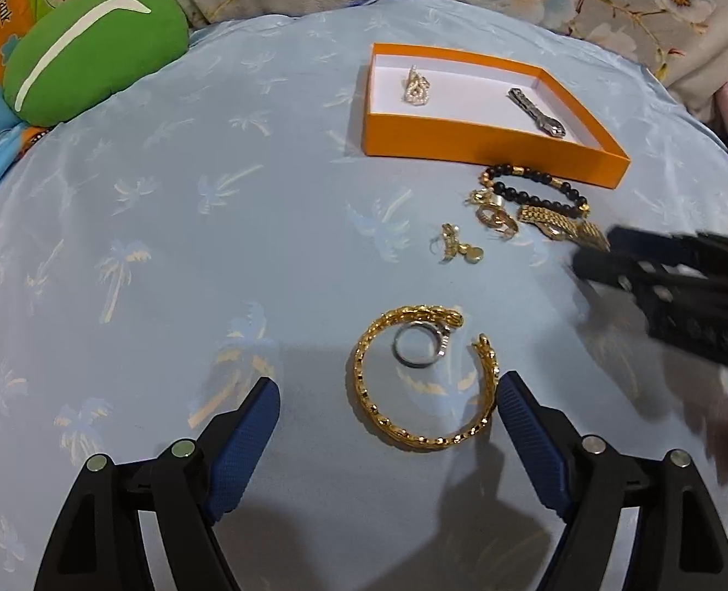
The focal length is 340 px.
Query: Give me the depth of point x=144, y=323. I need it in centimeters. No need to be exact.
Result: Approximately 14 centimeters.
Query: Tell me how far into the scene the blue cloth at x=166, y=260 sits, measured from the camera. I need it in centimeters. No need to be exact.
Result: It's 16 centimeters away.
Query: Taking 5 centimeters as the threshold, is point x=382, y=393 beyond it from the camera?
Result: yep
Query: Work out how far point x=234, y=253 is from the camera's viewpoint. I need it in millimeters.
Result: Point x=234, y=253 sits about 163 millimeters away.
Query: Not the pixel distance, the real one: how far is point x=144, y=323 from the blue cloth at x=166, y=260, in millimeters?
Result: I'd say 38 millimeters.
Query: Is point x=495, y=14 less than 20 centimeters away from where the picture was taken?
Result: nope
